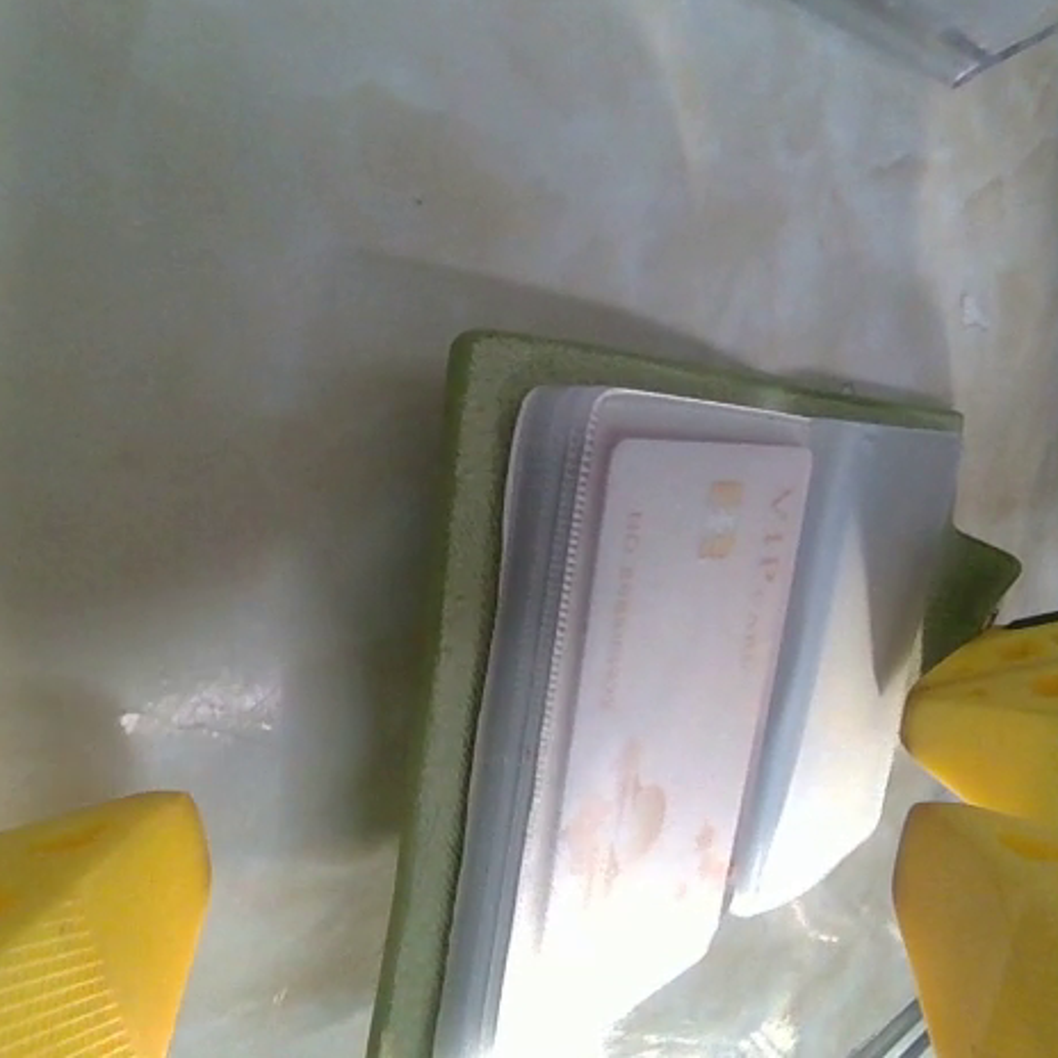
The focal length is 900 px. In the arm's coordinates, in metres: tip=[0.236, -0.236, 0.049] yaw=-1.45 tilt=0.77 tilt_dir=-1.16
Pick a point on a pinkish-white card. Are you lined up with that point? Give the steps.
Pinkish-white card: pixel (685, 671)
Spot straight below the gripper: (413, 755)
Gap right in the image ≈ 0.043 m
Gap up in the image ≈ 0.002 m
Image right, in the arm's axes = (cos(yaw), sin(yaw)) = (cos(-1.45), sin(-1.45)) = (0.121, -0.993)
Image up, in the arm's axes = (-sin(yaw), cos(yaw)) = (0.993, 0.121)
Move = gap right · image right + gap up · image up = 0.043 · (0.121, -0.993) + 0.002 · (0.993, 0.121) = (0.007, -0.042) m
Target = tip + move = (0.236, -0.236) + (0.007, -0.042) = (0.243, -0.278) m
Distance to move = √(0.007² + (-0.042)²) = 0.043 m
Lined up (within 0.02 m)? 0.043 ≥ 0.02, so no
